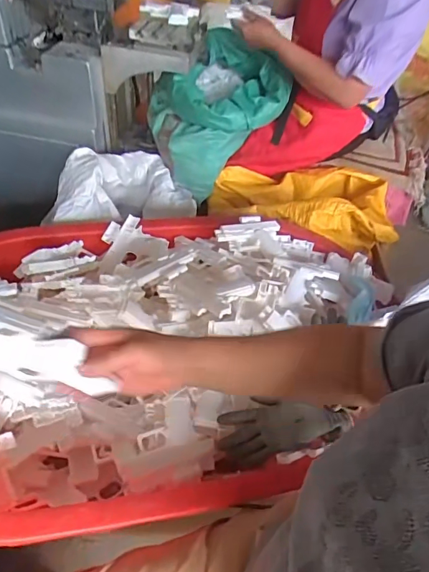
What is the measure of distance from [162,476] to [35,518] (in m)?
0.176

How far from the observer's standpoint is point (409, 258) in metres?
2.002

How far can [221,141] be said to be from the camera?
1.090m

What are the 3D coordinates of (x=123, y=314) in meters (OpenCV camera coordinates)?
(-0.154, 0.049, 0.737)

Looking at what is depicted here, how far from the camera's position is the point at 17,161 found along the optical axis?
1.246 m

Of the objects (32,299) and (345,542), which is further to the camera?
(32,299)

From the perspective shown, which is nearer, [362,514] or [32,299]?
[362,514]

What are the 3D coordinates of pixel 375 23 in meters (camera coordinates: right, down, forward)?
(0.333, -0.542, 0.901)

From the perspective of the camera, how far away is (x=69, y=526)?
1.743 ft

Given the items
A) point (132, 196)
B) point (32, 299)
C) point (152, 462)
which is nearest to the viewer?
point (152, 462)

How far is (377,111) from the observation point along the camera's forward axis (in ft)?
3.755

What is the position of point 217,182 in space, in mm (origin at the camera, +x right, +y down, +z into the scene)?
(8, -275, 1162)

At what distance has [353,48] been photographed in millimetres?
940

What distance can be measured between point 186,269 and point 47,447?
38.6cm

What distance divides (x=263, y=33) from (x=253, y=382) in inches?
35.02

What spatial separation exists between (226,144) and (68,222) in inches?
17.20

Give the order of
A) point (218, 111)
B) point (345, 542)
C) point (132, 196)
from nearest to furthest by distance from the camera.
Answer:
point (345, 542)
point (218, 111)
point (132, 196)

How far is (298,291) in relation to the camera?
825mm

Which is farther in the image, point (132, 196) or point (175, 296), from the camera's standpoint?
point (132, 196)

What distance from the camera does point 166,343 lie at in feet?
1.496

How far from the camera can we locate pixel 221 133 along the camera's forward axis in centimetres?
107.2

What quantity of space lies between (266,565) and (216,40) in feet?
3.715

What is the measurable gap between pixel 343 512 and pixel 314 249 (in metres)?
0.714
